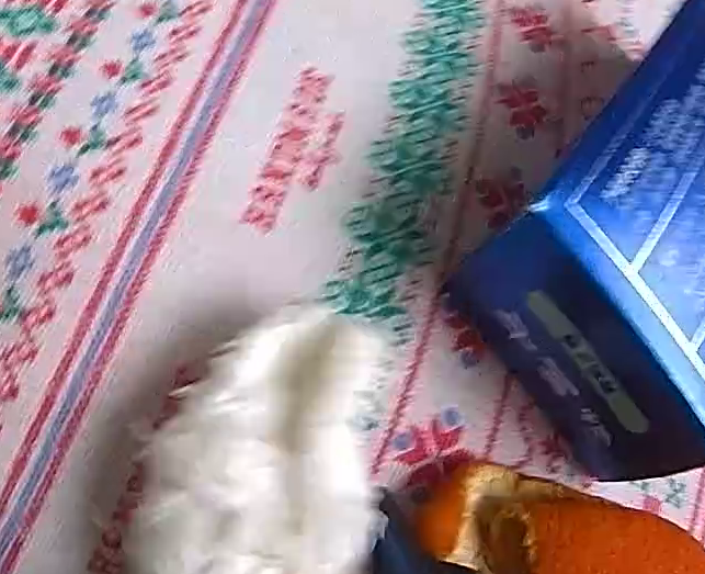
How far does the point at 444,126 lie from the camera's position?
0.152m

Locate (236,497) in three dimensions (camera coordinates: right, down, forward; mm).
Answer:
(-16, 30, 91)

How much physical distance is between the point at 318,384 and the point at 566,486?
6.8 cm

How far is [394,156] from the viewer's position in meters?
0.146

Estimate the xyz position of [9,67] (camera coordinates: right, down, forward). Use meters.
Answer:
(-0.073, -0.050, 0.130)

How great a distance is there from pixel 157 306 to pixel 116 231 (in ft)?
0.057

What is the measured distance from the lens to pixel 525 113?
161mm

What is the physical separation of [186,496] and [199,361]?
0.034 meters

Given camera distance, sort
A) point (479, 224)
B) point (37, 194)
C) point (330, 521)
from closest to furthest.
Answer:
1. point (330, 521)
2. point (37, 194)
3. point (479, 224)

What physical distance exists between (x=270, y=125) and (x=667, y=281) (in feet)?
0.280

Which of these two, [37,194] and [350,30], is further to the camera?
[350,30]

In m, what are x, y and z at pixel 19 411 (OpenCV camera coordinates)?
(-0.060, 0.023, 0.109)

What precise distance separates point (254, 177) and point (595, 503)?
0.307ft

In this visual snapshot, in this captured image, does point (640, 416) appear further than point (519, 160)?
No

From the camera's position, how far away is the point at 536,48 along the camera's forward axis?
170 mm

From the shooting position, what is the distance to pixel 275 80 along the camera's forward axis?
0.475ft

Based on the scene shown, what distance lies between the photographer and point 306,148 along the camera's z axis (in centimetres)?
14.1

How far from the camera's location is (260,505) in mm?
91

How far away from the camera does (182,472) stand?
0.093 metres

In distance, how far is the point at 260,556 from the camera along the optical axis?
3.50 inches

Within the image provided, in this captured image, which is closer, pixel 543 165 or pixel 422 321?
pixel 422 321

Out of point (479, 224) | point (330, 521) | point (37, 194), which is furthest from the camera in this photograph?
point (479, 224)

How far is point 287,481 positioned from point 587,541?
0.061m
